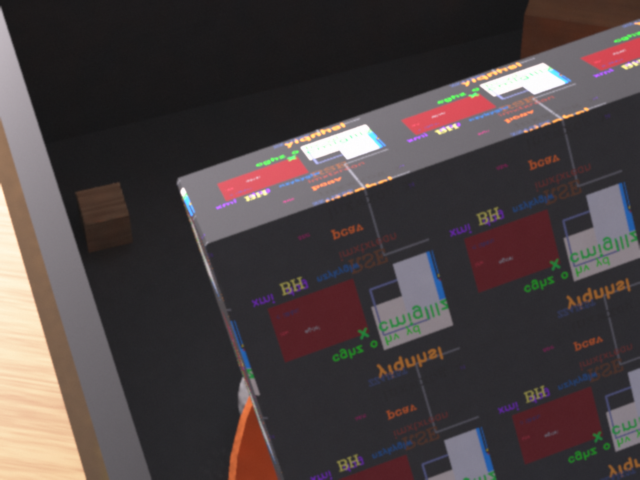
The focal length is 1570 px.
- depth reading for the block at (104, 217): 72 centimeters.
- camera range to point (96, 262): 73 centimeters.
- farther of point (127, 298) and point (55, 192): Point (127, 298).
